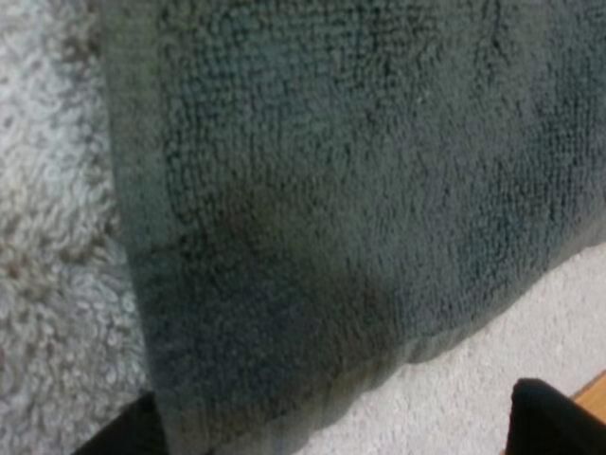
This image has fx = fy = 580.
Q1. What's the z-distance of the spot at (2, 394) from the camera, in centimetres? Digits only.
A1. 8.2

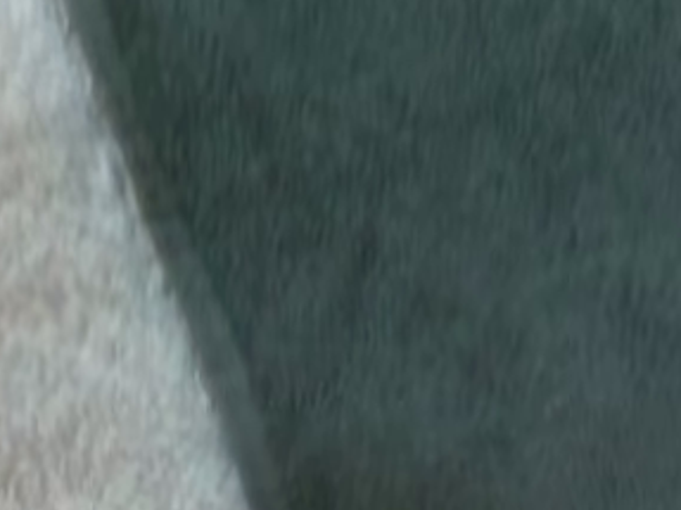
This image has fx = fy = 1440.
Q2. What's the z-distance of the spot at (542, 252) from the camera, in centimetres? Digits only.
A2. 28.2

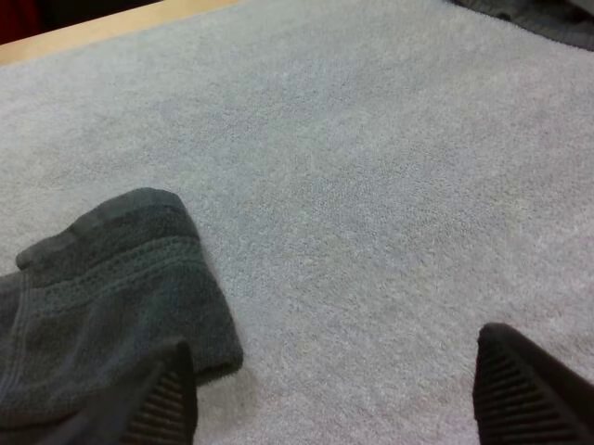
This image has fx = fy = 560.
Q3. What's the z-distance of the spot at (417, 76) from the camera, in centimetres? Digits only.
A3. 51.8

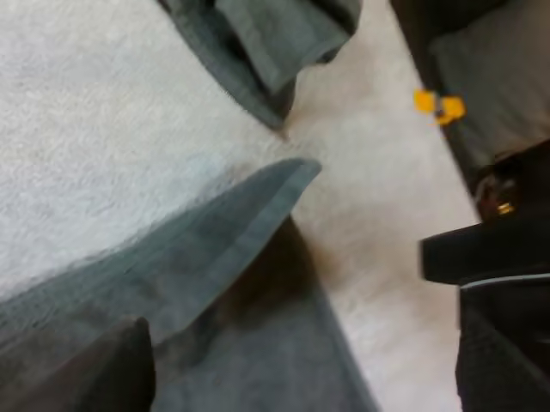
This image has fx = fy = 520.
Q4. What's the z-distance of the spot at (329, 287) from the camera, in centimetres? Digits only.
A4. 44.9

